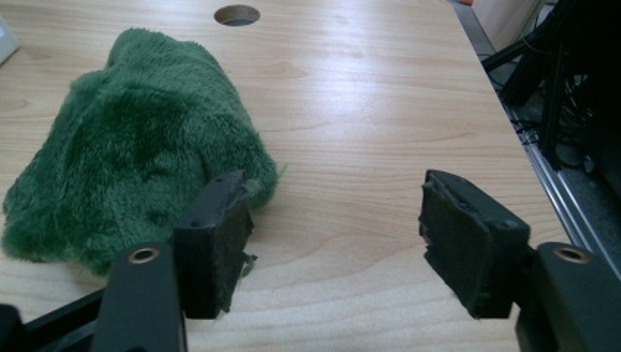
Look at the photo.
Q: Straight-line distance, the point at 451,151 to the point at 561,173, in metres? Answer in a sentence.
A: The segment joining the point at 451,151 and the point at 561,173 has a length of 1.178 metres.
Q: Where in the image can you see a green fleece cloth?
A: 138,147
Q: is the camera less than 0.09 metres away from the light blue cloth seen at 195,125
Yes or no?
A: I can't answer that: there isn't a light blue cloth in the photo.
